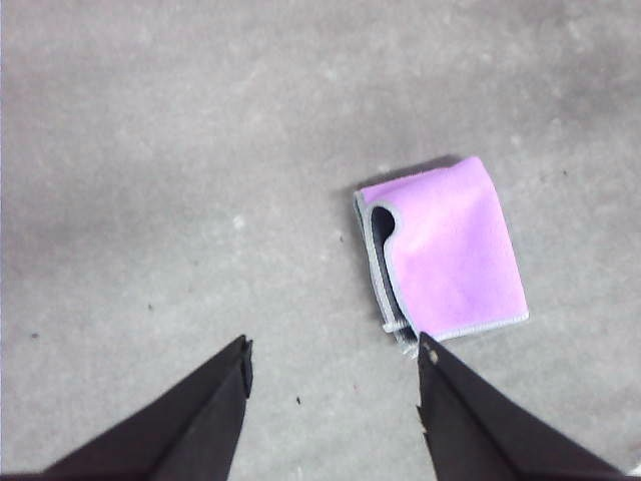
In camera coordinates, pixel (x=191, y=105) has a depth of 35.2 centimetres.
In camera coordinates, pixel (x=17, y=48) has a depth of 32.9 centimetres.
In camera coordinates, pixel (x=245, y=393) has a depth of 11.6 centimetres.
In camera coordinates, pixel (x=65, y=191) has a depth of 32.3 centimetres.
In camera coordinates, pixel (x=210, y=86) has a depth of 35.8 centimetres.
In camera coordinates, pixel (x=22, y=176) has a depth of 31.8 centimetres.
